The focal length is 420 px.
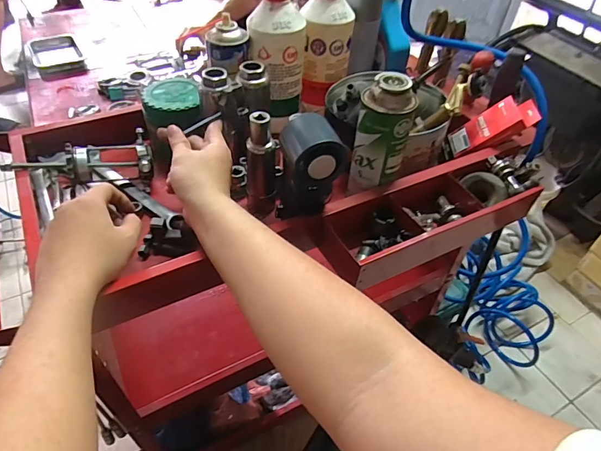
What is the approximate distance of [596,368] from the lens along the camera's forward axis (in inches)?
47.08

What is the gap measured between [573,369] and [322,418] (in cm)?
118.3

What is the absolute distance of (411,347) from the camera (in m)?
0.293

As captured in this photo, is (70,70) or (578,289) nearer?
(578,289)

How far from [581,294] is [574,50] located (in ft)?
2.432

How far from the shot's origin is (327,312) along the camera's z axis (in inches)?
12.63

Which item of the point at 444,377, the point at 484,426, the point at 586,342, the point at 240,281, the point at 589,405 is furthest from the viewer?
the point at 586,342

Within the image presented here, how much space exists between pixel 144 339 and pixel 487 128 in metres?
0.681

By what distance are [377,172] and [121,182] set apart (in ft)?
1.203

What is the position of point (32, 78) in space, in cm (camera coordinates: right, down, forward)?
(-124.8, -68.3, 191.7)

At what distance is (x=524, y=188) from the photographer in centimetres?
56.9

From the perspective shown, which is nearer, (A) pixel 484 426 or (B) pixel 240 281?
(A) pixel 484 426

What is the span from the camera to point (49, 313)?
1.066 feet

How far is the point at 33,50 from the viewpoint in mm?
2066

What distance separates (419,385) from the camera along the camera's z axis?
265 mm

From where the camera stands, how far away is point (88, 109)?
66.49 inches

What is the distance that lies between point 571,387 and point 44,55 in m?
2.559

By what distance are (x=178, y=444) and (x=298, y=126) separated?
761mm

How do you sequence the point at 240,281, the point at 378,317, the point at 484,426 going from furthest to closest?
the point at 240,281 > the point at 378,317 > the point at 484,426

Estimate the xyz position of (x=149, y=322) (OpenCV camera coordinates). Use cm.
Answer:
(-28.7, 18.5, 77.8)

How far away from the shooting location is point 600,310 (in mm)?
1308

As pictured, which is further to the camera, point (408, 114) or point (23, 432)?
point (408, 114)

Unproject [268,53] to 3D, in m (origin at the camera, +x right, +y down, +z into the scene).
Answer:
(-0.048, -0.257, 0.627)
